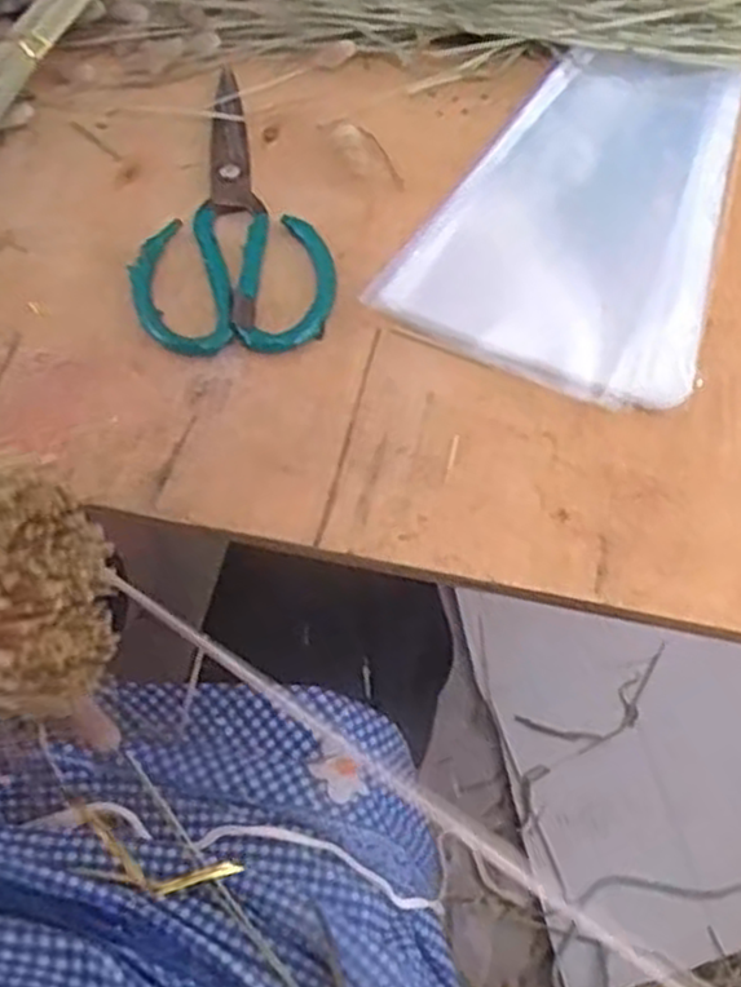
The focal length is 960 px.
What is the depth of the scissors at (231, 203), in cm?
54.9
